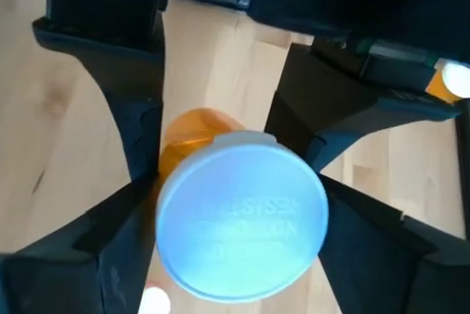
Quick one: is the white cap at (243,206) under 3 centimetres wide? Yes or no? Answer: No
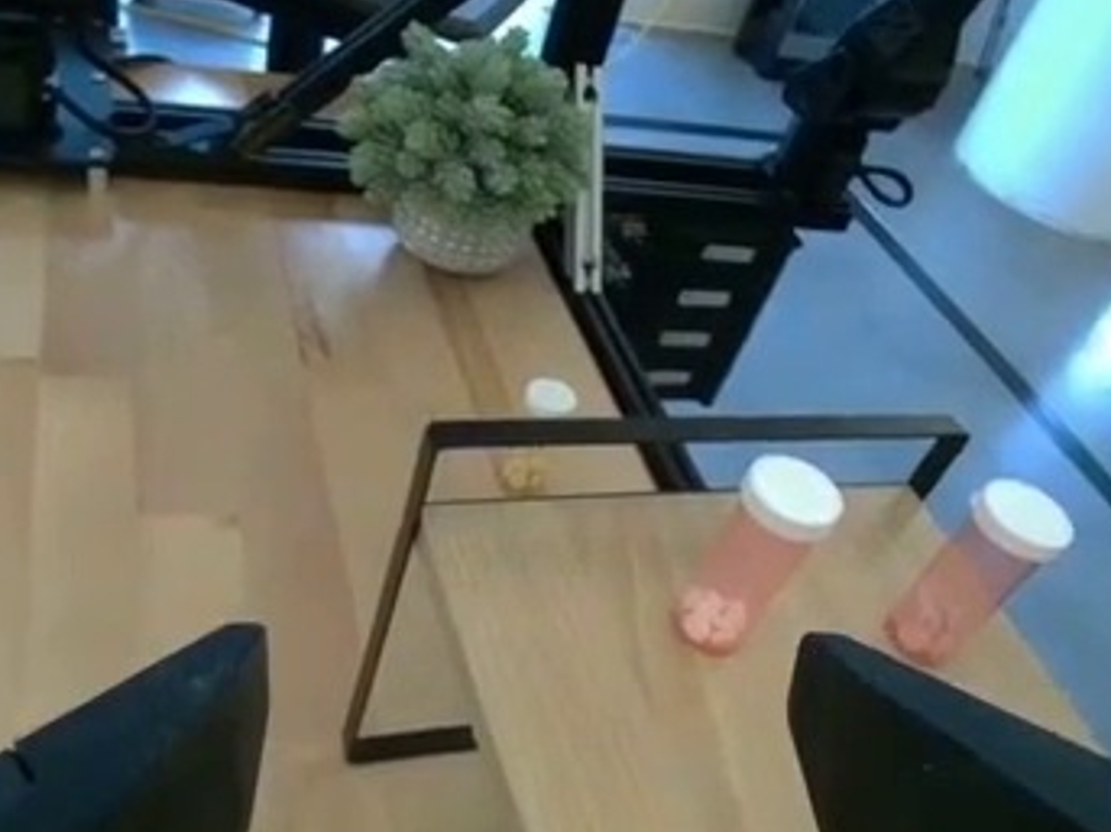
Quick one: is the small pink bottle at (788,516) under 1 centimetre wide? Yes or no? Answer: No
